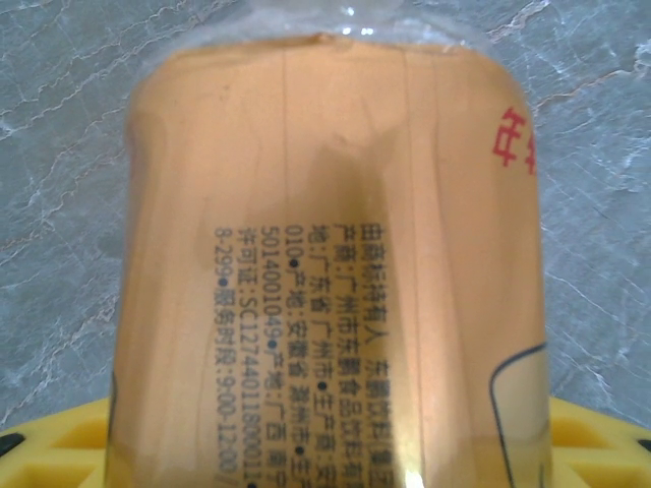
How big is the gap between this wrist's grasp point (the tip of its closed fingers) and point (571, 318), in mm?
109

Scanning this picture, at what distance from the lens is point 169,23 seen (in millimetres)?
168

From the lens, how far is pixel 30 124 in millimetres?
171

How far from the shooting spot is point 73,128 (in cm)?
16.9

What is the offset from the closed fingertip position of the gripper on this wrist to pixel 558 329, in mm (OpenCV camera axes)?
(89, -3, 56)

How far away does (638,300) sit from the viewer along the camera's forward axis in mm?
148

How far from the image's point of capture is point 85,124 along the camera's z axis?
169mm

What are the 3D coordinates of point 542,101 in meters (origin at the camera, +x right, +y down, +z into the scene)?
(0.086, -0.056, 0.154)

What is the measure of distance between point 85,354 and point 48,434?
0.12m

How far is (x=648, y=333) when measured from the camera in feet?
0.48

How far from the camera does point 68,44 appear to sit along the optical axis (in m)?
0.17

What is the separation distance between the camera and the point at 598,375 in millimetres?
148

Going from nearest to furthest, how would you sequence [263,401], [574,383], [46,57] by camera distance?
[263,401], [574,383], [46,57]

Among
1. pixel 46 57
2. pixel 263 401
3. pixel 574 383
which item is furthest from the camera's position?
pixel 46 57

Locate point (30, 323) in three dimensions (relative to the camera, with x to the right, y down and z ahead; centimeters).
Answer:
(-12.2, 3.3, 16.7)

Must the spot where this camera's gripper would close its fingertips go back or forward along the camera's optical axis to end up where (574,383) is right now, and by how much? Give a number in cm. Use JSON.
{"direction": "forward", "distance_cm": 5.5}

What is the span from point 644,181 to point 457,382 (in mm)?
149

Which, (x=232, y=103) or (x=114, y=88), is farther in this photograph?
(x=114, y=88)

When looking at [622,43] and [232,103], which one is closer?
[232,103]

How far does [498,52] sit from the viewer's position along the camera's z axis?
0.16 metres

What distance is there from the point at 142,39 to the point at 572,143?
0.18 m

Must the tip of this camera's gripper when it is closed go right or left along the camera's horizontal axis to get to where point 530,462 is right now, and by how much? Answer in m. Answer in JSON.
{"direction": "right", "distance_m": 0.026}

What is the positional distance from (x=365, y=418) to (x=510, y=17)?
0.553ft

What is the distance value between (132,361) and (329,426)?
0.090 ft

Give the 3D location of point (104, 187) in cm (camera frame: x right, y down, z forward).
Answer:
(-9.1, -2.4, 16.7)

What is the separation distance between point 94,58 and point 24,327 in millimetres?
118
